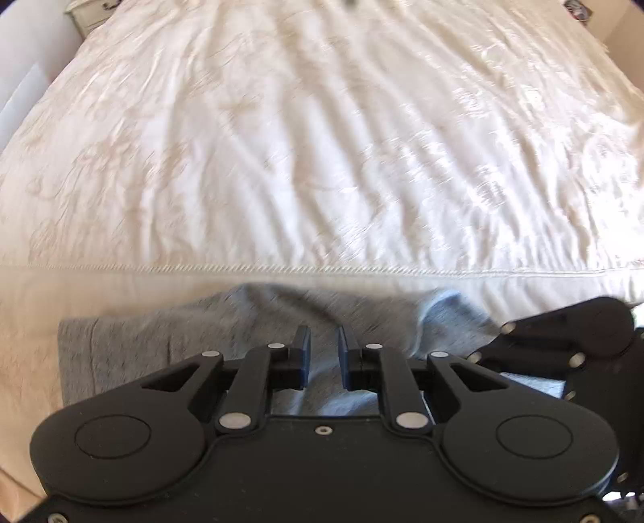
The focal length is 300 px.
**Question:** So which is further, the spot at (470, 196) or the spot at (114, 309)?
**Answer:** The spot at (470, 196).

**Question:** What's the z-distance of the spot at (443, 168) from the camera?
**Answer:** The spot at (443, 168) sits about 30.0 cm away.

**Question:** dist the spot at (536, 103) to the spot at (280, 102)?
**Answer:** That's roughly 43.7 cm.

**Question:** Q: distance between the spot at (443, 168) and the spot at (279, 383)?
**Answer:** It's about 29.0 cm.

**Question:** Judging by depth only, is the spot at (279, 383) nearer to the viewer than the spot at (131, 197)? Return a boolean.
**Answer:** true

**Question:** Distance from camera: which is greater, the spot at (280, 102) or the spot at (536, 103)?
**Answer:** It would be the spot at (536, 103).

